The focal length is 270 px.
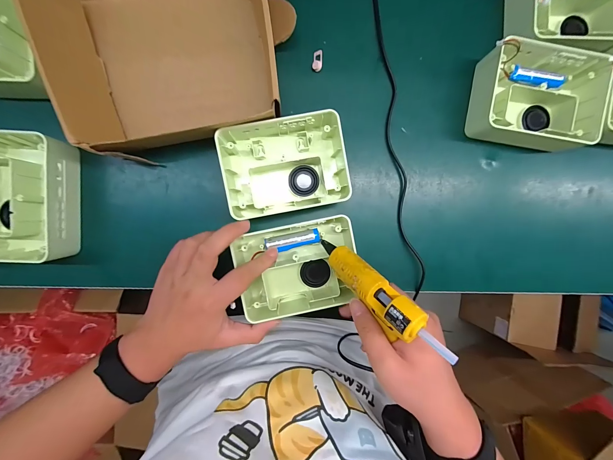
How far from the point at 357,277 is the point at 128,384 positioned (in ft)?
0.860

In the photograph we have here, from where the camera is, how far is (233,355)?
0.395m

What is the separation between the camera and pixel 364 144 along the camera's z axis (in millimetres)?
354

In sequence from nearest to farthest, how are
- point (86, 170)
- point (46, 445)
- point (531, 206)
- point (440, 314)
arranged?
1. point (46, 445)
2. point (86, 170)
3. point (531, 206)
4. point (440, 314)

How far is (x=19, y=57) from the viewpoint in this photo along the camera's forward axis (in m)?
0.302

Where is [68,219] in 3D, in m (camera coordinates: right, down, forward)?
(-0.284, -0.012, 0.319)

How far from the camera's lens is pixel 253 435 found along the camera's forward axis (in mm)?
273

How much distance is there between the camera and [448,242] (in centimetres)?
36.9

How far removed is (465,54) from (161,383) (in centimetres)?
64.5

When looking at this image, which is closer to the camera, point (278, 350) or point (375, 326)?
point (375, 326)

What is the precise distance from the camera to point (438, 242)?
0.368 meters

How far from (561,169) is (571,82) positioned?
4.30 inches

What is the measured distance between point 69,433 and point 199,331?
15.1 centimetres

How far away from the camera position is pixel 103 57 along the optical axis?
1.010 ft

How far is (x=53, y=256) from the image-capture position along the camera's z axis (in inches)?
11.93

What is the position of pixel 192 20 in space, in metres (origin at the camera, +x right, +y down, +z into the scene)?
(-0.137, -0.253, 0.322)

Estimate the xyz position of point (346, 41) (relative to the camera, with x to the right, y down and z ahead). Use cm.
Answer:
(5.0, -24.0, 34.1)

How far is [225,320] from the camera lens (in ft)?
1.008

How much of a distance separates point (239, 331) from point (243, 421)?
9.0cm

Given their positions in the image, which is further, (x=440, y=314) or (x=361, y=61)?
(x=440, y=314)

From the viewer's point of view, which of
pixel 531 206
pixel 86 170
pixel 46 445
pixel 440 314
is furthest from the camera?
pixel 440 314

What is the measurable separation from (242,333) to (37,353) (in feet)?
2.393
